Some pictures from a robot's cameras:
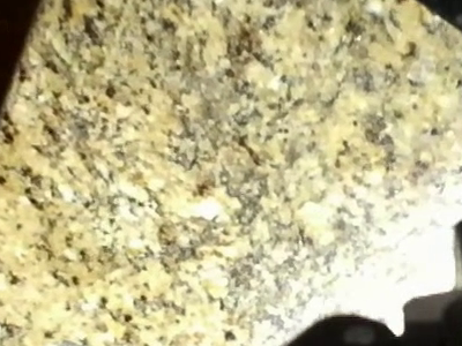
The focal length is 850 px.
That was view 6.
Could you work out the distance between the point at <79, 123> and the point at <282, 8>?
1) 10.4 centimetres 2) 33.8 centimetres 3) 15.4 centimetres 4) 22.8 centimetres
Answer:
3) 15.4 centimetres
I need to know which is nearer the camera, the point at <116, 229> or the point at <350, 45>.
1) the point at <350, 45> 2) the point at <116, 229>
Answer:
1) the point at <350, 45>
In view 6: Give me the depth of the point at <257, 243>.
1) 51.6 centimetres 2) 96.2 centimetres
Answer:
1) 51.6 centimetres
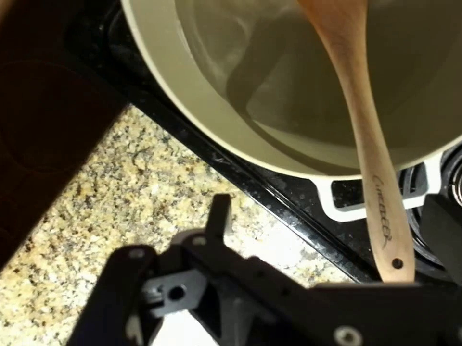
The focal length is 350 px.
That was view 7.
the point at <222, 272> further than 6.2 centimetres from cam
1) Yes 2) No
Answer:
1) Yes
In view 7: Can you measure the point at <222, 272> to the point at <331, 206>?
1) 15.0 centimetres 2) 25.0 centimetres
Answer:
1) 15.0 centimetres
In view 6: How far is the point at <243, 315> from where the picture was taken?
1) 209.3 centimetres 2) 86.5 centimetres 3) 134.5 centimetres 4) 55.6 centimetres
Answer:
4) 55.6 centimetres
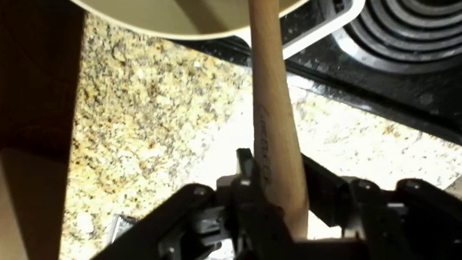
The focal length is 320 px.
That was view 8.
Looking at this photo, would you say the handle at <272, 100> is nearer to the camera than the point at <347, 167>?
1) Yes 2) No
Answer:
1) Yes
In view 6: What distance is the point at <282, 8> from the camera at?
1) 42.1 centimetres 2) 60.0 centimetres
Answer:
1) 42.1 centimetres
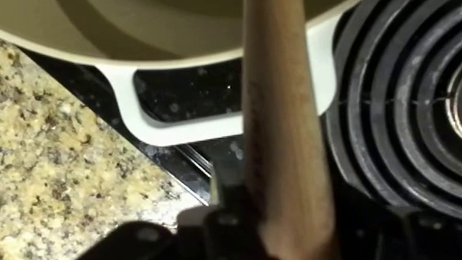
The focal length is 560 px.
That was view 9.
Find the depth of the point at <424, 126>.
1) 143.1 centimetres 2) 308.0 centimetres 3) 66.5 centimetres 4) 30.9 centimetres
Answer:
4) 30.9 centimetres
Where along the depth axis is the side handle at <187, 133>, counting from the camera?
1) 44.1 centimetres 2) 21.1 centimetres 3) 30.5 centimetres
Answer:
2) 21.1 centimetres
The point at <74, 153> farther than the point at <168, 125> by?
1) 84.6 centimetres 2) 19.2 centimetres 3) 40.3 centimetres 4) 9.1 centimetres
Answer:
2) 19.2 centimetres
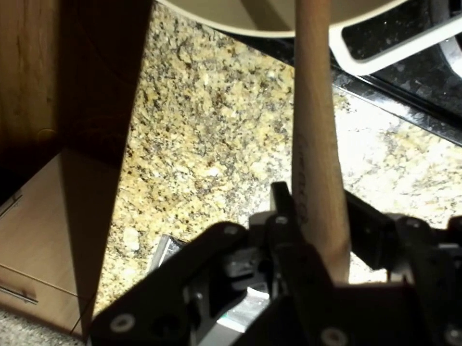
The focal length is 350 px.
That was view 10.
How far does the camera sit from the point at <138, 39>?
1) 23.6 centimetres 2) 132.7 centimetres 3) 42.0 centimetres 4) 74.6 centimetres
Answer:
2) 132.7 centimetres
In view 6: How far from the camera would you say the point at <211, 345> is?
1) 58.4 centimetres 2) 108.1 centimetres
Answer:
1) 58.4 centimetres
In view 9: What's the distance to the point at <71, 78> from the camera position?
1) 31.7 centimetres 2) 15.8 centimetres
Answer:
1) 31.7 centimetres
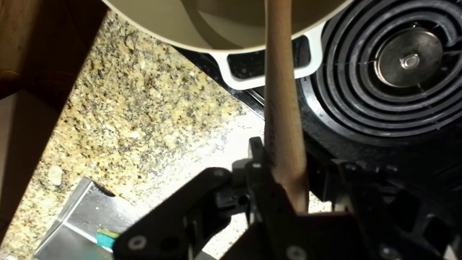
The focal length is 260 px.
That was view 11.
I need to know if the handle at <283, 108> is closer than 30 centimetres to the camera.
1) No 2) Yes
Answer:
2) Yes
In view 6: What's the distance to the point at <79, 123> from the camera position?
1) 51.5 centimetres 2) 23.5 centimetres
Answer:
1) 51.5 centimetres
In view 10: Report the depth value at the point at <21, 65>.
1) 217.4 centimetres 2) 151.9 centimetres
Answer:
2) 151.9 centimetres
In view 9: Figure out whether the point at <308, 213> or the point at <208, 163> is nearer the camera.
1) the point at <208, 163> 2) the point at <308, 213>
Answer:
2) the point at <308, 213>
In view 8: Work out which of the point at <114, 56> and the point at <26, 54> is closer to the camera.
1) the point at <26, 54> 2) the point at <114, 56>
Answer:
2) the point at <114, 56>
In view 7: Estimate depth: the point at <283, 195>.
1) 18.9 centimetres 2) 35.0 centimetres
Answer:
2) 35.0 centimetres
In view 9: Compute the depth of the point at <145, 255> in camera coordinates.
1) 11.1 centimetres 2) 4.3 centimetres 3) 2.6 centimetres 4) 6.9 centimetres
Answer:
1) 11.1 centimetres
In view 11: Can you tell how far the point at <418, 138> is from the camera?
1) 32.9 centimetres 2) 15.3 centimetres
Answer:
1) 32.9 centimetres
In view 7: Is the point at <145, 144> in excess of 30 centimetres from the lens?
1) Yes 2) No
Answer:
1) Yes
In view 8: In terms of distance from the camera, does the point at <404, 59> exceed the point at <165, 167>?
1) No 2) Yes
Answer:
1) No
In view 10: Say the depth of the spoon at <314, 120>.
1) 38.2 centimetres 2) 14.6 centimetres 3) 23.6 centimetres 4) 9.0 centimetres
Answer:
2) 14.6 centimetres
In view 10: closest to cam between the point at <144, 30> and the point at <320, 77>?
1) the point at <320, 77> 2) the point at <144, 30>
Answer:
1) the point at <320, 77>
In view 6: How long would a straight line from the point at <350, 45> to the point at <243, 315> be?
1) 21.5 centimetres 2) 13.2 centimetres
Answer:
1) 21.5 centimetres
